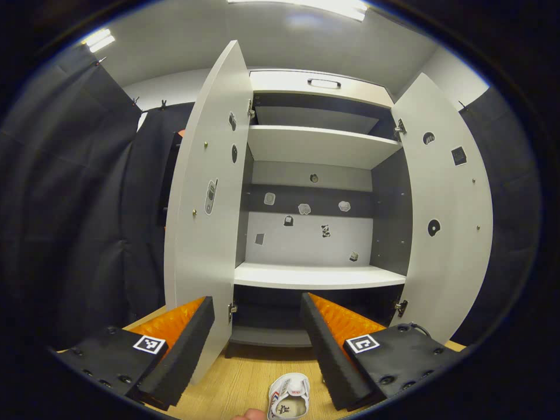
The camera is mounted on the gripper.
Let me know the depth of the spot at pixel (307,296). Depth: 5.6 in.
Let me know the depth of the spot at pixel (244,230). Depth: 23.9 in.
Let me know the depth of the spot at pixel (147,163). Depth: 32.3 in.
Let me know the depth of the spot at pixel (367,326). Depth: 3.4 in.
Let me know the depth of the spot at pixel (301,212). Depth: 27.7 in.
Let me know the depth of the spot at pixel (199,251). Depth: 8.5 in.
